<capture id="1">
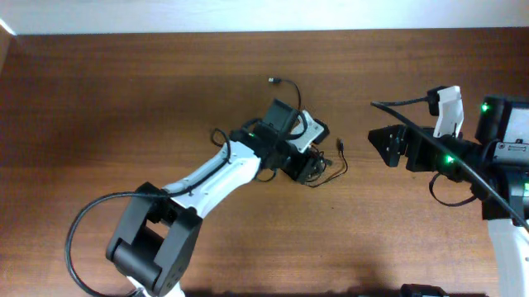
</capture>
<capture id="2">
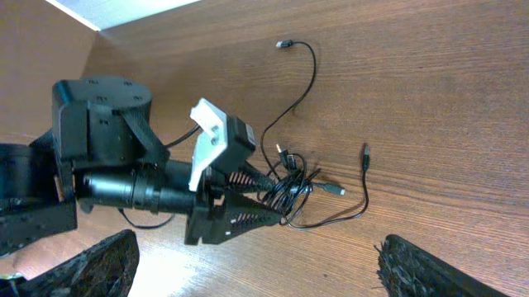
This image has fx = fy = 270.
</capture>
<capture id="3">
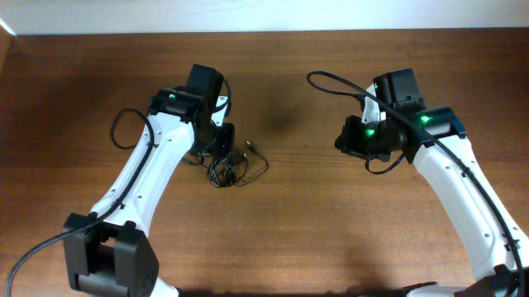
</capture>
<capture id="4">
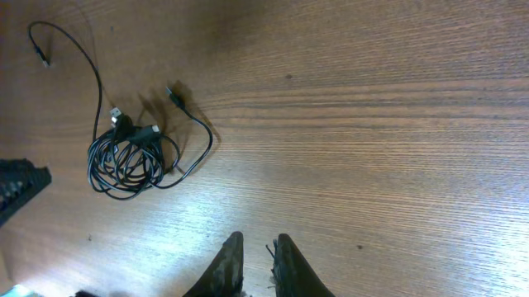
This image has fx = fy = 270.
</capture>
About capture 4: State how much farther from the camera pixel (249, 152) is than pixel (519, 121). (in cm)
10.9 centimeters.
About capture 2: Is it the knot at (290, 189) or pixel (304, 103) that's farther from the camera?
Pixel (304, 103).
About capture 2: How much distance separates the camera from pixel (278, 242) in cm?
40.4 centimeters.
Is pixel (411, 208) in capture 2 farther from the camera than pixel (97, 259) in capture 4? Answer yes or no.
No.
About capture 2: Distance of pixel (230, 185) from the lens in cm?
31.4 centimeters.
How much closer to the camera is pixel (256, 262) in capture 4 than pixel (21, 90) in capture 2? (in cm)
46.8 centimeters.
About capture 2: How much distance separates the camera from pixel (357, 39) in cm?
43.3 centimeters.
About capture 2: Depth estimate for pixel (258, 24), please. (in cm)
55.6 centimeters.
